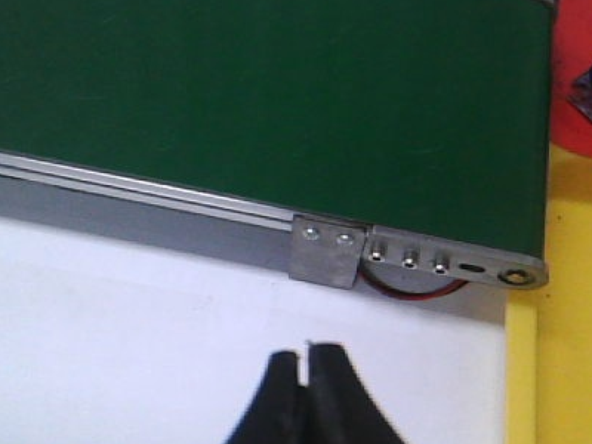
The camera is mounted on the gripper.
Point 2,317 is at a depth of 36.3 cm.
The camera depth at point 361,200 is 32.3 cm.
A straight line from point 361,200 to point 549,367 would be 13.3 cm long.
